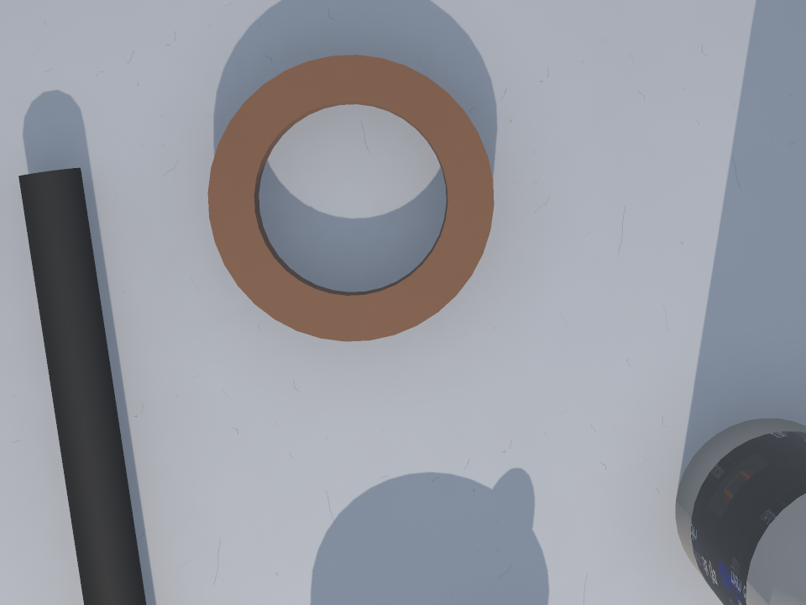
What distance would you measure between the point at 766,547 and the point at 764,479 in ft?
0.192

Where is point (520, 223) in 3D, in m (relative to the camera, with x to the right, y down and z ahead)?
(0.048, -0.032, 0.724)

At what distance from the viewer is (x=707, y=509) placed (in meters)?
0.666

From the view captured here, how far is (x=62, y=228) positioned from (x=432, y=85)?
15.5 cm

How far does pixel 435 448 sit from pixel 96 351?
0.142 meters

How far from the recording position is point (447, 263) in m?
0.701

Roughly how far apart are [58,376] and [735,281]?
27.4cm

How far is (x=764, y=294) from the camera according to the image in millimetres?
726

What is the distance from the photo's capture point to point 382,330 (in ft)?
2.304

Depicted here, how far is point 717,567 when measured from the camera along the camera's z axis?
2.079 ft

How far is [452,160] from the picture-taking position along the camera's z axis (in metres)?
0.698

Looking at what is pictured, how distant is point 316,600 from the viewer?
2.406 feet

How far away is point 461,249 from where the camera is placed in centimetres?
70.0

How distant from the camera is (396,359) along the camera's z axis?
72.7cm

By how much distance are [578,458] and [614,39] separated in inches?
6.71

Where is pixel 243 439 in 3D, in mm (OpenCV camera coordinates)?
(-65, 56, 729)

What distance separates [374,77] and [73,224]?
0.432 feet

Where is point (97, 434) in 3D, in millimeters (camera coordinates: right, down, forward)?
(-121, 52, 705)
